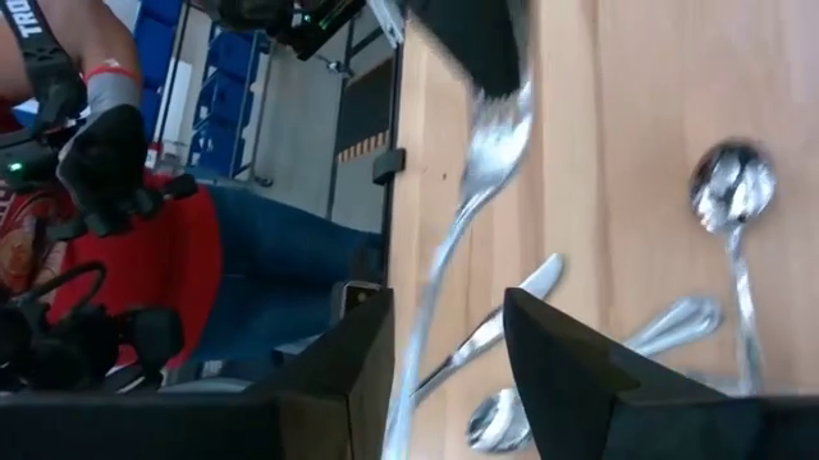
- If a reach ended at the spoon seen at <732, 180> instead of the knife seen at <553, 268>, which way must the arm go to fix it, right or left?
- Left
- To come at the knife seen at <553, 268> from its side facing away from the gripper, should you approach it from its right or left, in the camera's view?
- Right
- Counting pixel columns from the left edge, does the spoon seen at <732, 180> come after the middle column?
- Yes
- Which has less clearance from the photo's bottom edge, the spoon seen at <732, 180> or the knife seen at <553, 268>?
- The knife
